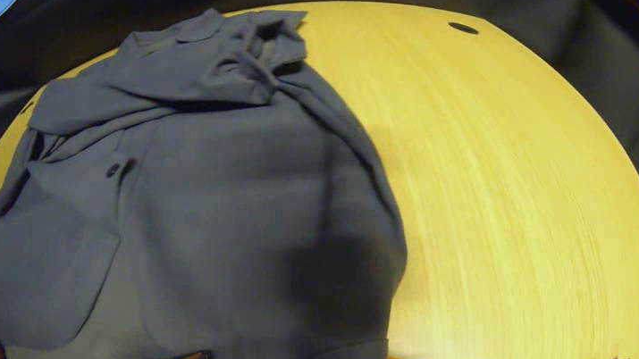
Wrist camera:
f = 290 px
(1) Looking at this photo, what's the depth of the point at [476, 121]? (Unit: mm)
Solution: 230 millimetres.
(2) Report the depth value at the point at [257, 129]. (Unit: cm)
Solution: 22.2 centimetres.
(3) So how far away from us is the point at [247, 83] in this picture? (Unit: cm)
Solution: 22.0 centimetres.
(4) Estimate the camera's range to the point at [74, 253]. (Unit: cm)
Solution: 15.9 centimetres.
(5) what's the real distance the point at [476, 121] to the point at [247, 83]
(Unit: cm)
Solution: 20.0 centimetres.
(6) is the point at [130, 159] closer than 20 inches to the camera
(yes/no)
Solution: Yes.
